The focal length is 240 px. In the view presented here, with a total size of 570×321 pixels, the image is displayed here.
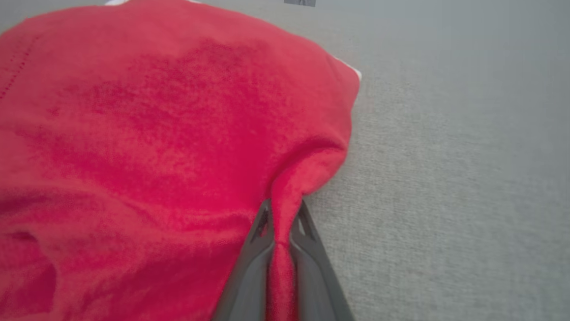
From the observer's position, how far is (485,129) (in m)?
0.167

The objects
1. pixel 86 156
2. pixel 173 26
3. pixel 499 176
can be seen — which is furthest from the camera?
pixel 499 176

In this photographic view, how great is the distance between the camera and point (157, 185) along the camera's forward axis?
10.0 centimetres

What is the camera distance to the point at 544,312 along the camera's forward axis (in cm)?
9.5

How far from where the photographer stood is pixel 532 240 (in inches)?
4.55

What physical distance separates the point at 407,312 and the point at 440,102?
0.150m

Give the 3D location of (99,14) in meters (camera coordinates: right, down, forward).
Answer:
(-0.095, -0.075, 0.126)

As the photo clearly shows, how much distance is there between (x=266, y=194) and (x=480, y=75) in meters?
0.227

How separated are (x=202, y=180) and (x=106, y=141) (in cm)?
4.3

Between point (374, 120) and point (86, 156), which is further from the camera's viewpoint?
point (374, 120)

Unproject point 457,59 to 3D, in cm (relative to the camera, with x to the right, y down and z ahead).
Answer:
(15.8, -9.3, 23.1)

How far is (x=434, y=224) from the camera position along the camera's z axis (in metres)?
0.119

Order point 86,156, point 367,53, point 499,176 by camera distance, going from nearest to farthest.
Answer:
point 86,156
point 499,176
point 367,53

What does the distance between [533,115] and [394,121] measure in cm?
11.6

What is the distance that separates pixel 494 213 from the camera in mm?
124

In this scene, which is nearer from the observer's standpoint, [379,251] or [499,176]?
[379,251]

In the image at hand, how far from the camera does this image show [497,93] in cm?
19.7

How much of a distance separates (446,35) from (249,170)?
0.285 meters

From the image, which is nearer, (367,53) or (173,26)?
(173,26)

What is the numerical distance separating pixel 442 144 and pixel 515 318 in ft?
0.321

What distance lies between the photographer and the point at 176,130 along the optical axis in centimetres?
10.8

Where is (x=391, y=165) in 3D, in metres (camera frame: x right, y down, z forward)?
(0.060, 0.003, 0.140)

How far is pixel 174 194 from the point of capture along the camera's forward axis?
10.1cm
